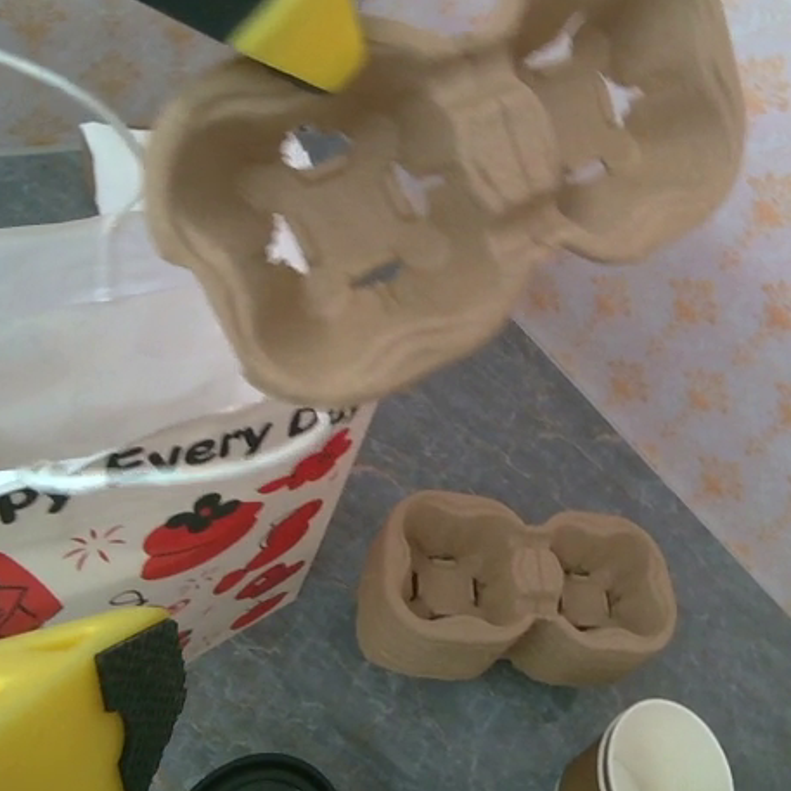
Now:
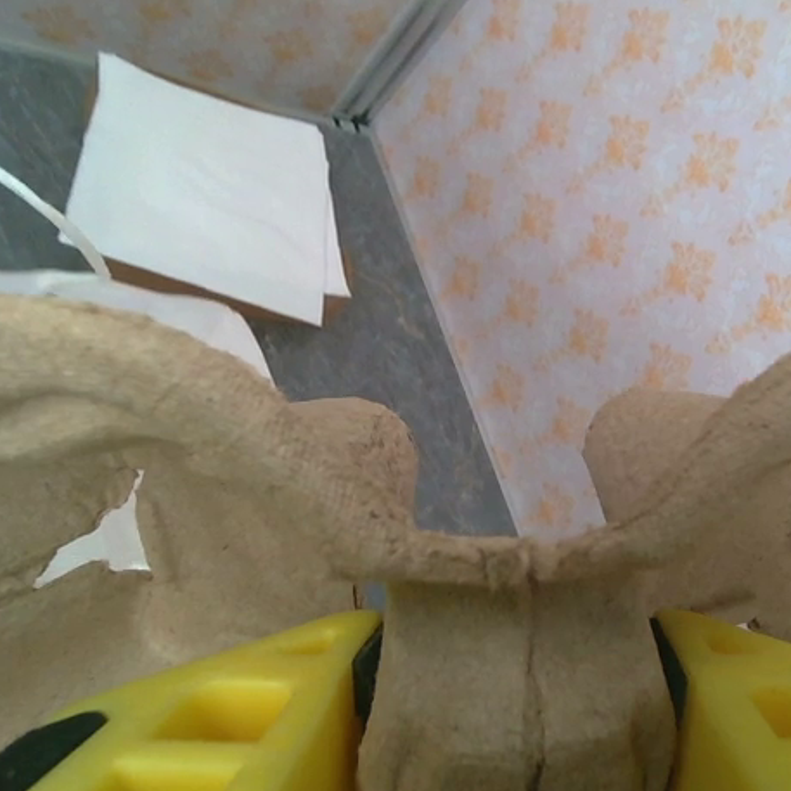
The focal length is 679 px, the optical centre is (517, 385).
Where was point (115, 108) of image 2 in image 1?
[110, 163]
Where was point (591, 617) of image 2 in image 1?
out of view
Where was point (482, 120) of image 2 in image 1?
hidden
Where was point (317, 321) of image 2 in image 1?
hidden
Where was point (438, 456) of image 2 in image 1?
[504, 372]
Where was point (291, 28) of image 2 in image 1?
[230, 56]
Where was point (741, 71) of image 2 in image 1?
out of view
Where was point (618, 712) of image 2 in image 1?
out of view
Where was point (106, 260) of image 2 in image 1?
hidden
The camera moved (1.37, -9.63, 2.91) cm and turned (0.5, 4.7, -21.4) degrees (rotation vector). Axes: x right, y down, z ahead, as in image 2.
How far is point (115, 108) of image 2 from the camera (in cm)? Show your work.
In image 1: (110, 163)
Lens distortion: small
Corrected for the turn = (110, 163) rotated by (-0.5, -4.7, 21.4) degrees = (149, 9)
Disparity in y = 9 − 108 = -99 px
Pixels from centre = 9 − 385 = -376 px
Depth = (focal length × move down − pixels from centre × move ahead) / disparity = (679 × (-9.63) − (-376) × 2.91) / (-99) = (-6538.77 − (-1094.16)) / (-99) = -5444.61 / (-99) = 55.0 cm
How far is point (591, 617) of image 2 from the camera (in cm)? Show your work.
In image 1: out of view, so can't triangulate
Depth by eye ≈ 7.0 cm
